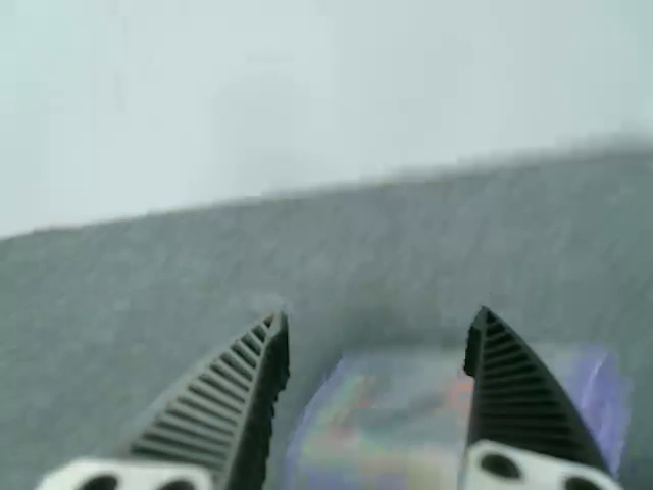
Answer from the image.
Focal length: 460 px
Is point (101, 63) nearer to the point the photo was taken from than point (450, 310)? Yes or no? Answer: Yes.
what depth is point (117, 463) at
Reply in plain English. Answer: I'd estimate 74 mm.
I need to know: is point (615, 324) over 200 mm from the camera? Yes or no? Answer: Yes.
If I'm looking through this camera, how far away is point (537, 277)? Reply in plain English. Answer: 503 mm, roughly.
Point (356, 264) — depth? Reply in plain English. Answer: It's roughly 490 mm from the lens.
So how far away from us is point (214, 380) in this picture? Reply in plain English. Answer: The camera is 98 mm from point (214, 380).
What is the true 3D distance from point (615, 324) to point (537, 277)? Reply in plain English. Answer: 86 mm or so.
